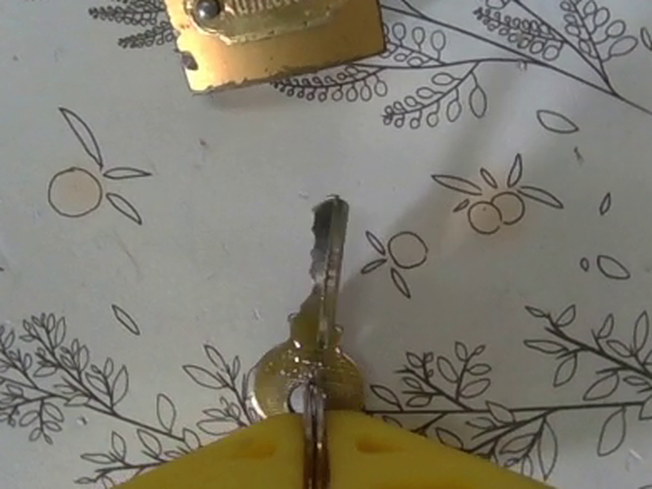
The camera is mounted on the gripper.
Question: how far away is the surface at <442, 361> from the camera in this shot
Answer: 9.8 cm

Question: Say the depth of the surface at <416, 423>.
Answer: 9.8 cm

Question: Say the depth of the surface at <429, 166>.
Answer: 10.1 cm

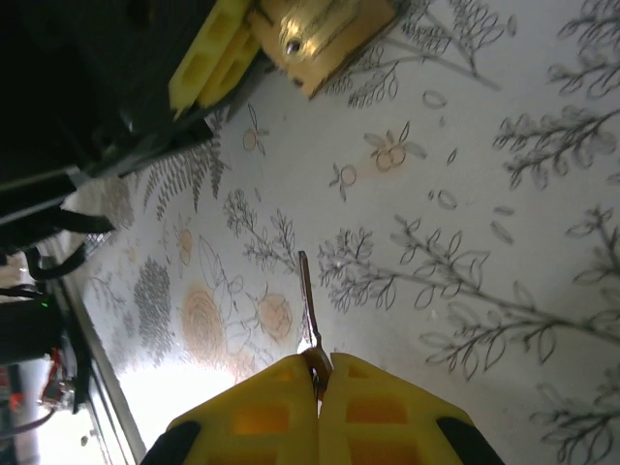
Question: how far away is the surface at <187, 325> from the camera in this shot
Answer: 18.6 cm

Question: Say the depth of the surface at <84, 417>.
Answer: 34.6 cm

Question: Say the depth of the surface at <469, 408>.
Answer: 8.3 cm

